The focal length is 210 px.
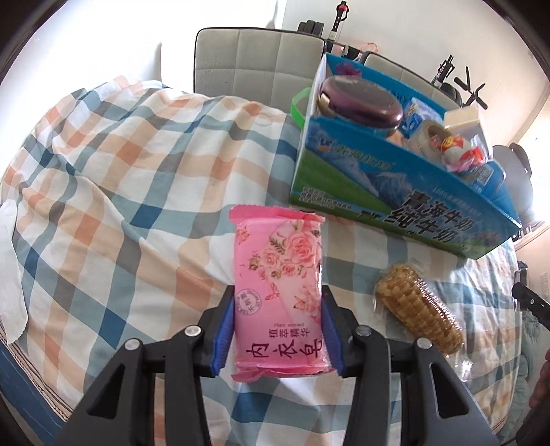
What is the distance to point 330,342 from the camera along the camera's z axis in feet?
0.27

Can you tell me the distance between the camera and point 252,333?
0.319 ft

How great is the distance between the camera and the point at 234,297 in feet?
0.34

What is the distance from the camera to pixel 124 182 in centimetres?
23.4

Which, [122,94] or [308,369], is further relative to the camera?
[122,94]

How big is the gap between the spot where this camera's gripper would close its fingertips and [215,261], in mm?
104

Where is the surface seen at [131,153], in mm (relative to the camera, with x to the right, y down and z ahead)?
(-224, -128, 254)

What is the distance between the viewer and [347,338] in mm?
73

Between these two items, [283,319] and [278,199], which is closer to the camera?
[283,319]

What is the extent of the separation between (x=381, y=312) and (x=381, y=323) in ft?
0.04

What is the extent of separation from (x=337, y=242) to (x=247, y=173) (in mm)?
151

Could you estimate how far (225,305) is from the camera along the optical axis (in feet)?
0.31

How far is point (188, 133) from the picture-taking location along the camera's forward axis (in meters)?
0.30

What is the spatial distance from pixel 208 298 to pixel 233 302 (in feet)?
0.37

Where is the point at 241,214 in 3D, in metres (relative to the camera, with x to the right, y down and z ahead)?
(-0.019, -0.012, 0.117)

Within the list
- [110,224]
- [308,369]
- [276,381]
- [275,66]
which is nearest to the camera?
[308,369]

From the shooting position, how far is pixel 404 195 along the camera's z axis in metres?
0.20

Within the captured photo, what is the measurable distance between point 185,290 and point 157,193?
0.13 metres

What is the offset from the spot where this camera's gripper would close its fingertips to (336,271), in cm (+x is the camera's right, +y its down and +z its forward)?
(7.0, 0.7, 10.1)

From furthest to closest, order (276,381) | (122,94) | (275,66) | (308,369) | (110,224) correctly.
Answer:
(275,66), (122,94), (110,224), (276,381), (308,369)

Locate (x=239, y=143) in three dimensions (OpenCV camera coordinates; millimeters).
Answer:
(-56, -144, 305)

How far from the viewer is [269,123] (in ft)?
1.12

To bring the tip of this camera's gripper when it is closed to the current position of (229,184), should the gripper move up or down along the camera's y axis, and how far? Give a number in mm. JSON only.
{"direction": "up", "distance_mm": 102}

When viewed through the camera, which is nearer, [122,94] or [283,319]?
[283,319]

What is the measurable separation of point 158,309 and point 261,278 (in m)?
0.15

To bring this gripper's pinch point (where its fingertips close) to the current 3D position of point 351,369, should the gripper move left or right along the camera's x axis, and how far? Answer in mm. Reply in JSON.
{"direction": "right", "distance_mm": 28}

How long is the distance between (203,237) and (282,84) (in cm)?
67.5
